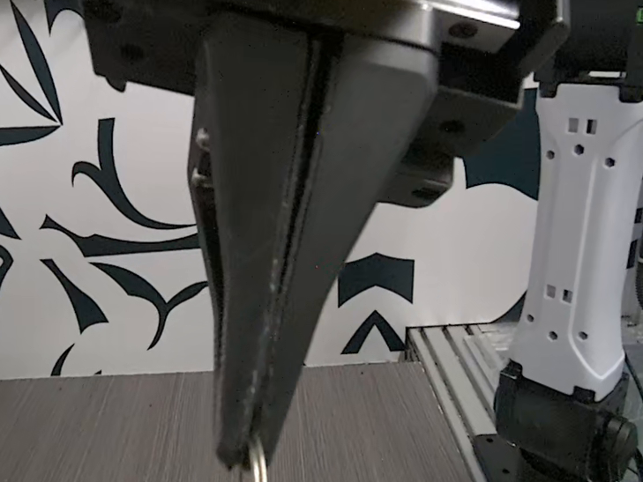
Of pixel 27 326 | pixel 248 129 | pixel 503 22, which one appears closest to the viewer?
pixel 248 129

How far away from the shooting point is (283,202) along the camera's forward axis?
11.0 centimetres

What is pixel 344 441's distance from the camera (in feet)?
2.009

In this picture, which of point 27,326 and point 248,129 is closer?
point 248,129

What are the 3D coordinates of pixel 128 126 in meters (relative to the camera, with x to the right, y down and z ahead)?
(-0.235, -0.130, 0.682)

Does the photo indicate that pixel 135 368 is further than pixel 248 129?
Yes

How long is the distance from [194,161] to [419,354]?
64.5 cm

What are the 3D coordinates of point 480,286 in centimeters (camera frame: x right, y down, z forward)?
(19.6, 5.5, 80.3)

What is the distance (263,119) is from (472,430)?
1.900 ft

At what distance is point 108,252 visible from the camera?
28.84 inches

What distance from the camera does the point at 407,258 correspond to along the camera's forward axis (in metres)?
0.780

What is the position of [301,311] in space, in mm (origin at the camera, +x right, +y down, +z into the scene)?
(-5, 12, 111)

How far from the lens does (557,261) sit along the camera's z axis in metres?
0.427

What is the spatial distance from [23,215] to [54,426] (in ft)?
0.828

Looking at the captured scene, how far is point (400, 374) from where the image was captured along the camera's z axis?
721mm

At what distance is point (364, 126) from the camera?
111 mm

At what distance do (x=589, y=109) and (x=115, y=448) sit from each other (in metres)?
0.512

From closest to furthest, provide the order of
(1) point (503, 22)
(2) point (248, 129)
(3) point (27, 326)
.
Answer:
(2) point (248, 129), (1) point (503, 22), (3) point (27, 326)

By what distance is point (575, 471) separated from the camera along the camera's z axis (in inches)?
17.73

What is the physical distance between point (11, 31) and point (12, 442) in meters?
0.433

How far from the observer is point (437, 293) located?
80.1 cm
